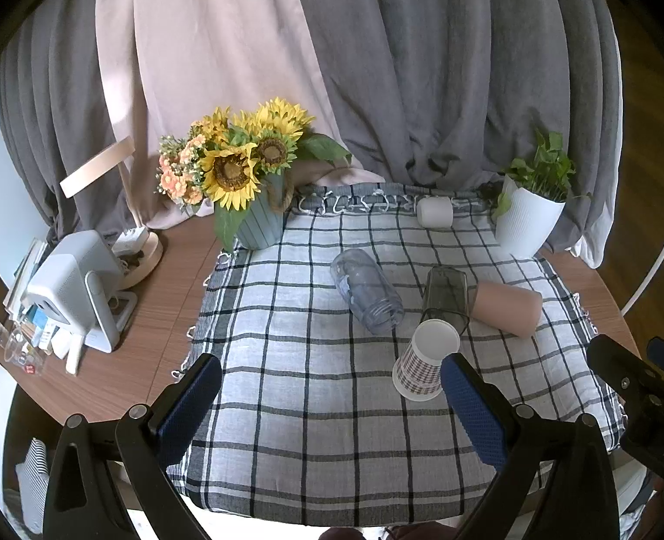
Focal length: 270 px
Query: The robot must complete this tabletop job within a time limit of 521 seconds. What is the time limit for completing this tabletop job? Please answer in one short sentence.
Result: The time limit is 521 seconds.
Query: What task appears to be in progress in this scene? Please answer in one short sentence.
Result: Two grippers appear to be handling cups on a table.
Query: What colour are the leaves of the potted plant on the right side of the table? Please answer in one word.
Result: Green
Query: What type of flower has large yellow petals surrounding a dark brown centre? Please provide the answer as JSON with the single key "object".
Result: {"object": "sunflower"}
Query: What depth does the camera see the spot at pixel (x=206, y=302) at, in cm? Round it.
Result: about 42 centimetres
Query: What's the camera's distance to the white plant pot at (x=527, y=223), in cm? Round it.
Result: about 38 centimetres
